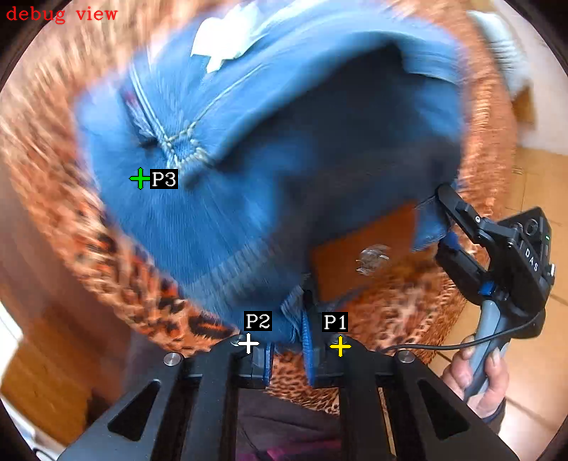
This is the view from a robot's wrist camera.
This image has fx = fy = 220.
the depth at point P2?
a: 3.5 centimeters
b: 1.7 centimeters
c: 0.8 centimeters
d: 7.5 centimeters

d

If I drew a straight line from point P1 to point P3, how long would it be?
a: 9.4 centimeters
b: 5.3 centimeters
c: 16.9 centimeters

a

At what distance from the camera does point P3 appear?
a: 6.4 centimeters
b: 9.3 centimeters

a

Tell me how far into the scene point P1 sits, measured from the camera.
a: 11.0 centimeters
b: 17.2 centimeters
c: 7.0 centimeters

c

